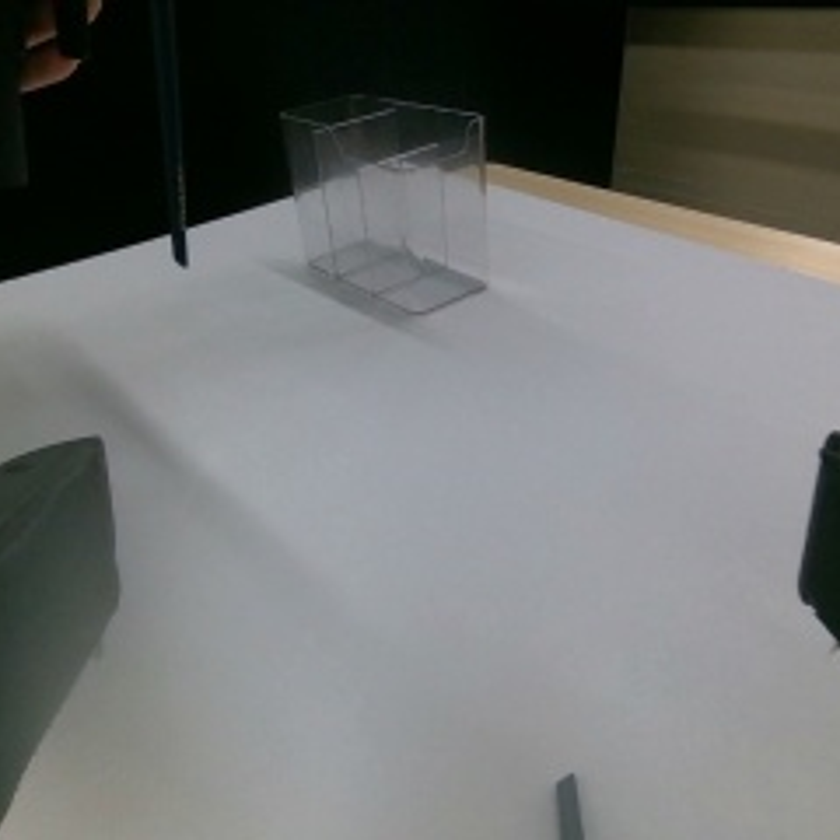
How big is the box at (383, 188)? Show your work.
True span ≈ 12.6 cm
Opposite edges: (383, 99), (383, 302)
Span in pixels = 302 − 99 = 203 px
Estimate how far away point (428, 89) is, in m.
1.16
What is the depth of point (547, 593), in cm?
25.7
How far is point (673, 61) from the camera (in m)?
1.51
